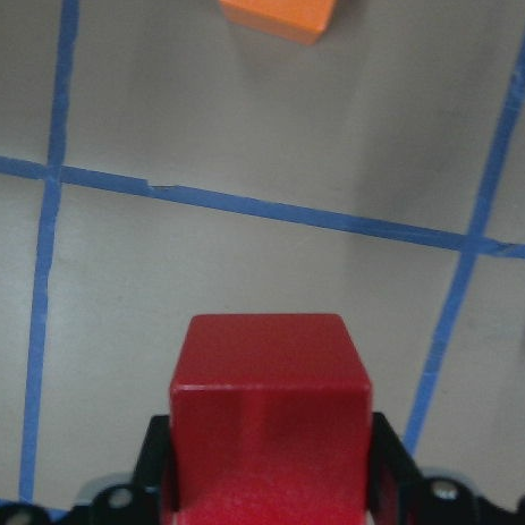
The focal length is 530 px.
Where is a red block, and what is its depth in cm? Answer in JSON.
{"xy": [271, 389], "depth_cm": 12.6}
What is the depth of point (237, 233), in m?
0.306
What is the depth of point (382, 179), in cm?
29.4
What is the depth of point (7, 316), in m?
0.327
